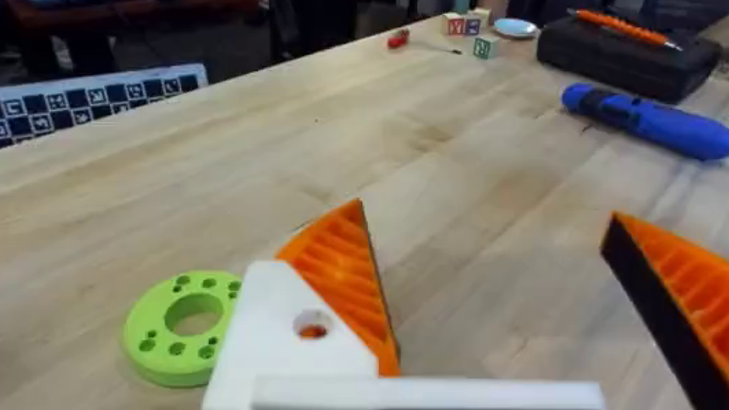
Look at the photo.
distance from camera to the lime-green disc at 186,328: 36 cm
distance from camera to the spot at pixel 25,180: 50 cm
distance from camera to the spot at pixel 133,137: 57 cm
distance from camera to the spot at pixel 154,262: 41 cm
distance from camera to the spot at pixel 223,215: 46 cm
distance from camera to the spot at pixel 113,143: 56 cm
